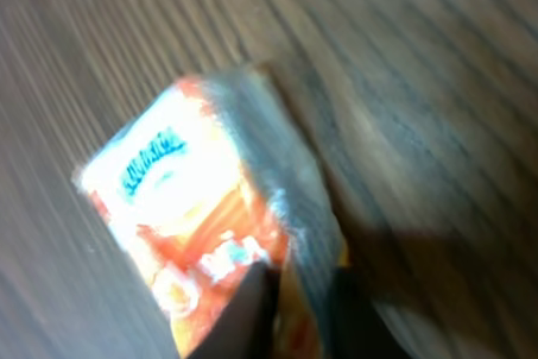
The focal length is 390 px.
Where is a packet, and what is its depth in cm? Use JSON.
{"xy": [201, 186], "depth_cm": 8.8}
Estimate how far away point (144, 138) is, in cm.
9.2
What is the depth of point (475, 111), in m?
0.09
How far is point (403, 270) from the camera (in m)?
0.10
